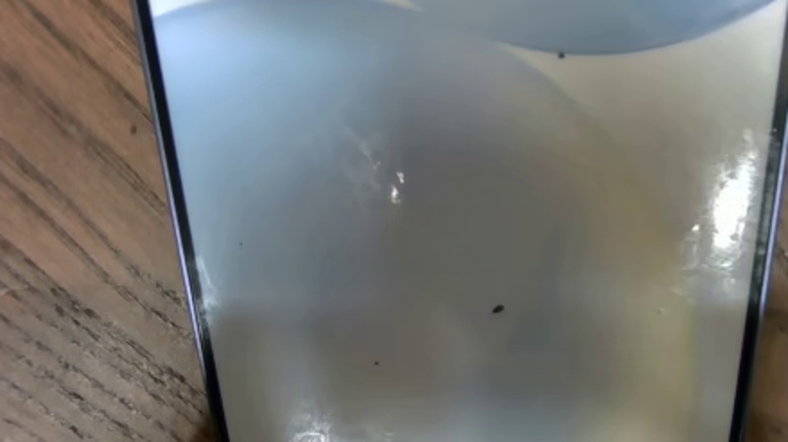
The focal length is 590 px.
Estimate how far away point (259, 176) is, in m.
0.079
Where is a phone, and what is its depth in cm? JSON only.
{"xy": [474, 155], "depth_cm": 7.9}
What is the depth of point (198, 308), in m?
0.086
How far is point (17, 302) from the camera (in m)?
0.086
